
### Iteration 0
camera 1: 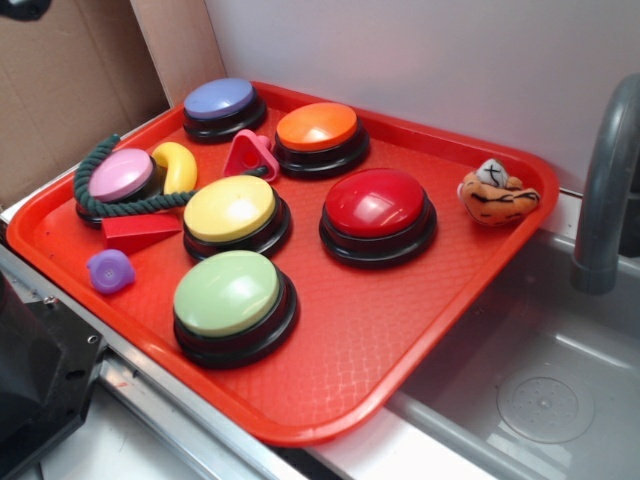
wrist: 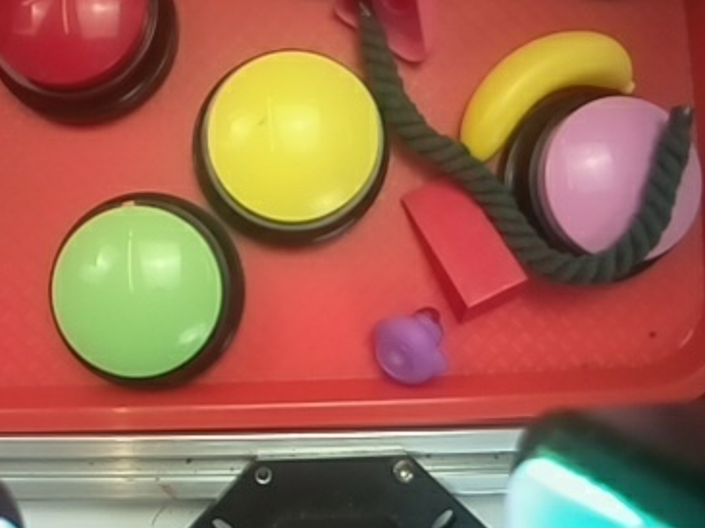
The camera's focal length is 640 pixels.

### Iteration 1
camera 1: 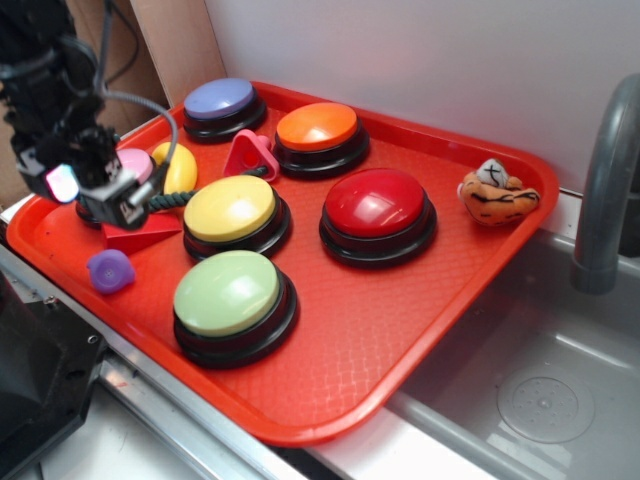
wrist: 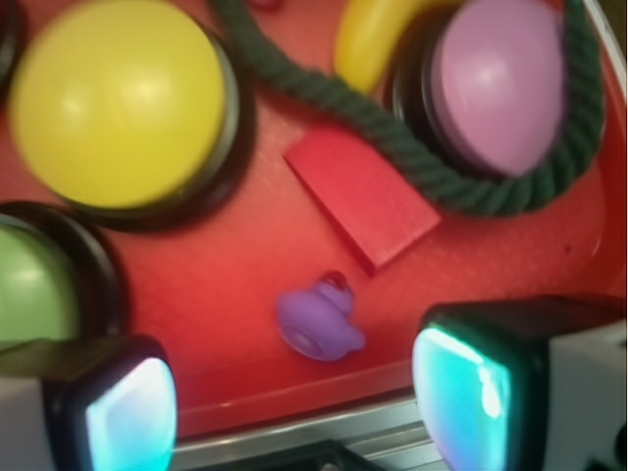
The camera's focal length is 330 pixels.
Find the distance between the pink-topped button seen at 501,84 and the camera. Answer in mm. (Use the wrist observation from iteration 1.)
The pink-topped button seen at 501,84 sits about 100 millimetres away.

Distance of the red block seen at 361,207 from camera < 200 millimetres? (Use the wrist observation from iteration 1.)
yes

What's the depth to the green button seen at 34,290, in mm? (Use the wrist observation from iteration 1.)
97 millimetres.

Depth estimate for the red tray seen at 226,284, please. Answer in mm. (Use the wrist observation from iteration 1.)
I'd say 131 millimetres.

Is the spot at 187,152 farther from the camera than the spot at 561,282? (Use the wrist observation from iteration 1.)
no

